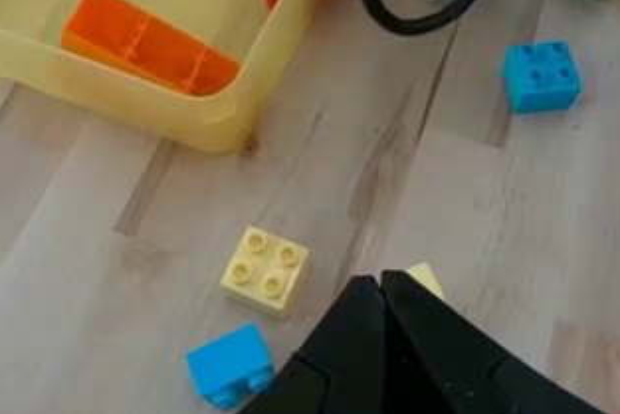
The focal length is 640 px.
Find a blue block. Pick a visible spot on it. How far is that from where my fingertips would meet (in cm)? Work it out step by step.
Where the fingertips would meet: at (380, 298), depth ≈ 11.0 cm
Blue block: at (228, 365), depth ≈ 26.4 cm
Forward = object depth - fingertip depth = 26.4 - 11.0 = 15.4 cm
Right of the fingertips ≈ -4.8 cm
Down from the fingertips ≈ 5.5 cm
Distance = sqrt(forward^2 + right^2 + down^2) = sqrt(15.4^2 + (-4.8)^2 + 5.5^2) = 17.0 cm
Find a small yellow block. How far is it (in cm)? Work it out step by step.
Position in the image: (268, 260)
Opposite edges: (232, 259), (298, 285)
Apparent size = sqrt((298 - 232)^2 + (285 - 259)^2) = 71 px
Physical size ≈ 3.3 cm
Distance from the camera = focal length * physical size / apparent size = 640 * 3.3 / 71 = 29.7 cm
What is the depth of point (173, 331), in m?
0.303
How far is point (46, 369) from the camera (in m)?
0.296
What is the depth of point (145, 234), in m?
0.324
